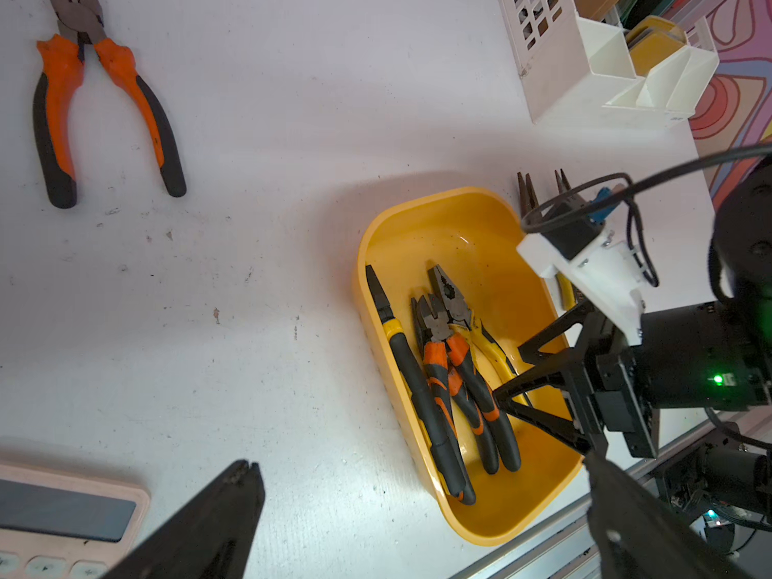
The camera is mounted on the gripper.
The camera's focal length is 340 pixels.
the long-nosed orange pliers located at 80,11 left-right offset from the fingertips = left by 23.2 centimetres
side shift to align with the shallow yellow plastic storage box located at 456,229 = right by 3.9 centimetres
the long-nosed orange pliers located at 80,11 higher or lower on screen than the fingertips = higher
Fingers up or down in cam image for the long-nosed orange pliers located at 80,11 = up
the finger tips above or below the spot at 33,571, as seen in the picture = above
